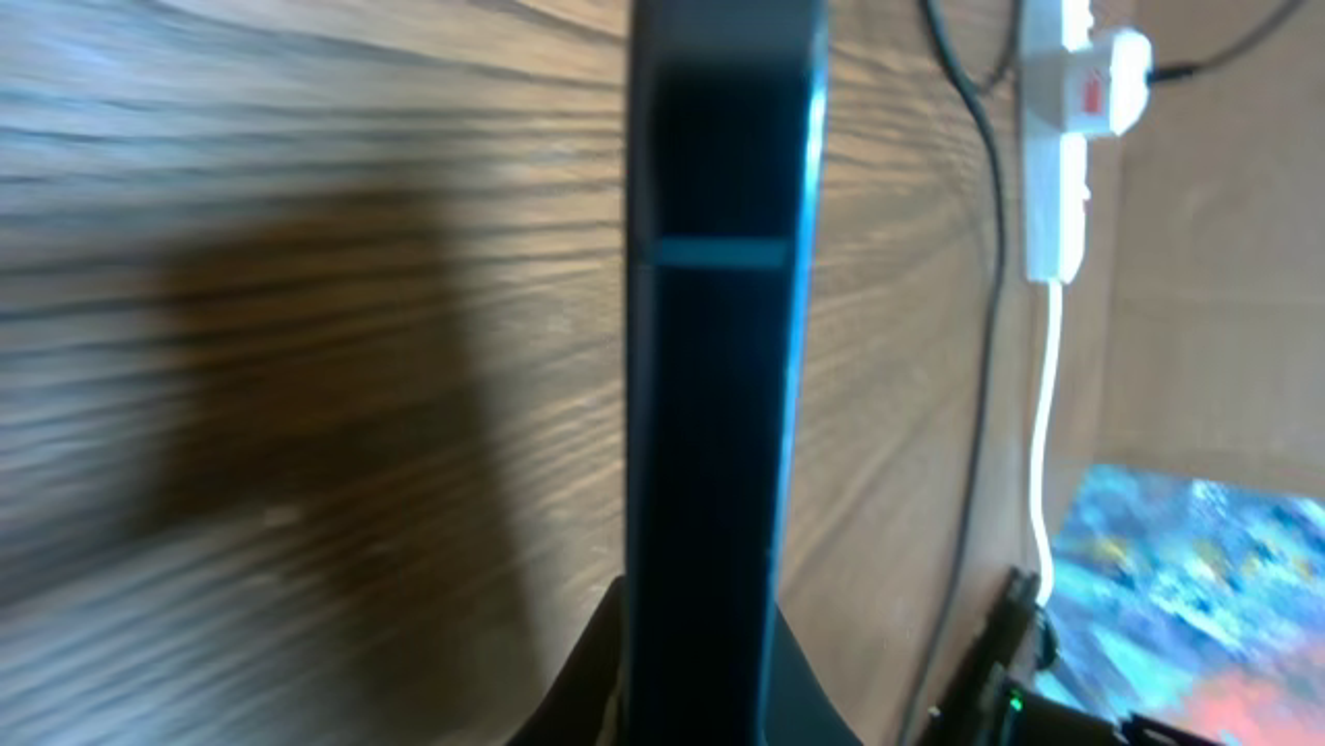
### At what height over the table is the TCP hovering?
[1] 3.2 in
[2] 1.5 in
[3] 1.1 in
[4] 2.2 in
4

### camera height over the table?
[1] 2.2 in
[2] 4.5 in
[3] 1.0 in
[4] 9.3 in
2

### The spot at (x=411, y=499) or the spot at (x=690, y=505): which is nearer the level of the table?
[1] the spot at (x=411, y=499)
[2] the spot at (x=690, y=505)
1

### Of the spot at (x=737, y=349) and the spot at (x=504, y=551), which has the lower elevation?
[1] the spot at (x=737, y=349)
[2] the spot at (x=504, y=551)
2

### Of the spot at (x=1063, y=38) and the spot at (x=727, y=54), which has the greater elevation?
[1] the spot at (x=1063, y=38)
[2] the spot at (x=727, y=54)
2

